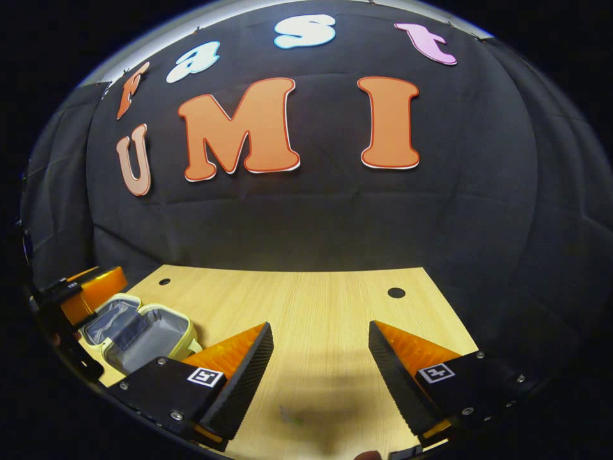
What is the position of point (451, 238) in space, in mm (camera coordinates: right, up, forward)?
(477, -29, 554)

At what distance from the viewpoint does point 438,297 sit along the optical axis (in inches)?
18.35

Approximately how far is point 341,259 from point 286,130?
1.515 feet

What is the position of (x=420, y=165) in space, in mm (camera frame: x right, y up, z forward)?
(304, 201, 463)

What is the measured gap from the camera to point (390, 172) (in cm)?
48.7

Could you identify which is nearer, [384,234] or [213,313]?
[213,313]

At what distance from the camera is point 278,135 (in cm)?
46.5

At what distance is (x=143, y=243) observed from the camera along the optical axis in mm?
700

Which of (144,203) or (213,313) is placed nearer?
(213,313)

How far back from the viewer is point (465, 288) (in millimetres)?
562

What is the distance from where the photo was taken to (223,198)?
1.868 feet

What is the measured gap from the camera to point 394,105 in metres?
0.391

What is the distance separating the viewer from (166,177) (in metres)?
0.543

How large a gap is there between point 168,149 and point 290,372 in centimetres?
75.1

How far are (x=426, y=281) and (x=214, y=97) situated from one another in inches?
35.06

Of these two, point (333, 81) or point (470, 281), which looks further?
point (470, 281)

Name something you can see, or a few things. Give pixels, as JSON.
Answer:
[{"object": "suitcase", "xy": [138, 332]}]

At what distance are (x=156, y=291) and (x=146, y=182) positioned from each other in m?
0.444
